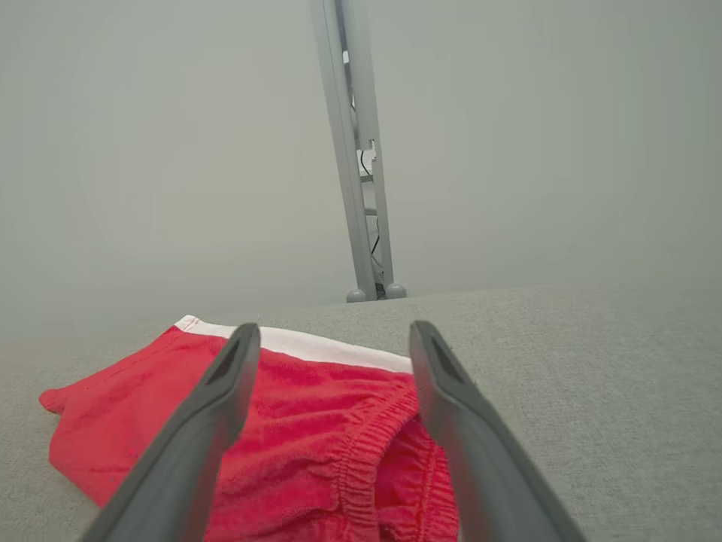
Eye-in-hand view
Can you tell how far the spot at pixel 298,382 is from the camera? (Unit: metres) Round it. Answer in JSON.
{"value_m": 0.25}
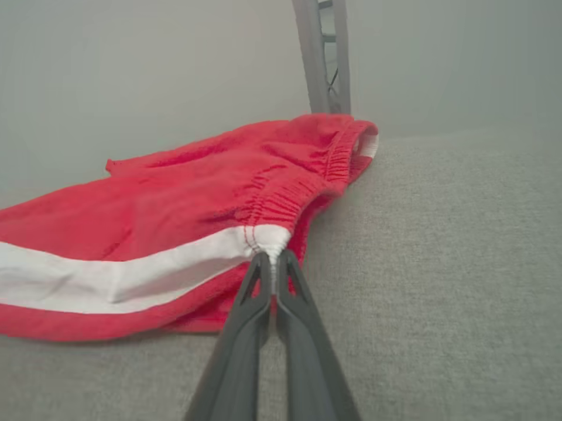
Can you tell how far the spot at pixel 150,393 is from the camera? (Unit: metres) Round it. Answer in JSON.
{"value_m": 0.13}
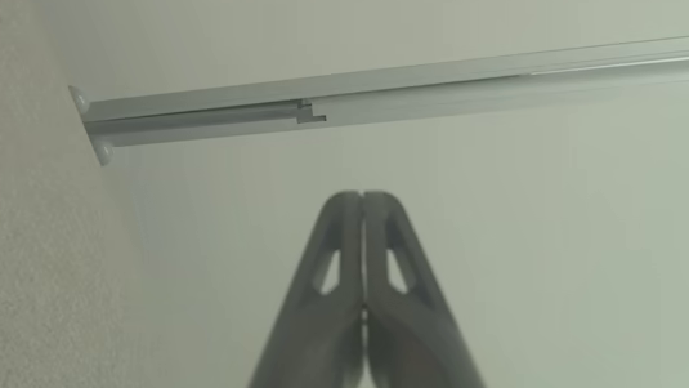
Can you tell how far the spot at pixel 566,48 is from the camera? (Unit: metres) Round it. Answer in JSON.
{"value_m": 0.68}
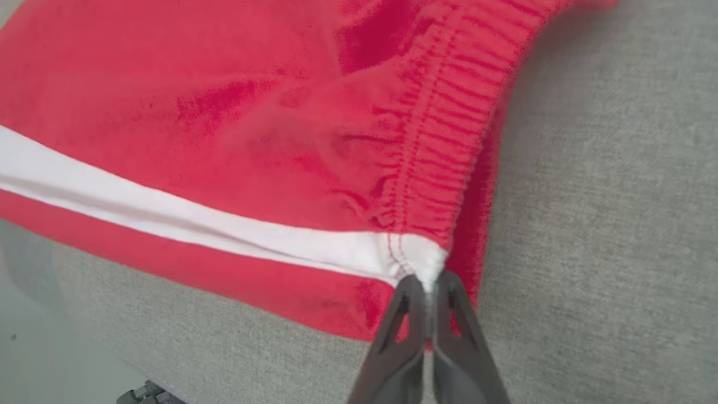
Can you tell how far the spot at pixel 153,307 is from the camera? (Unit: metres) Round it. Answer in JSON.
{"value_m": 0.22}
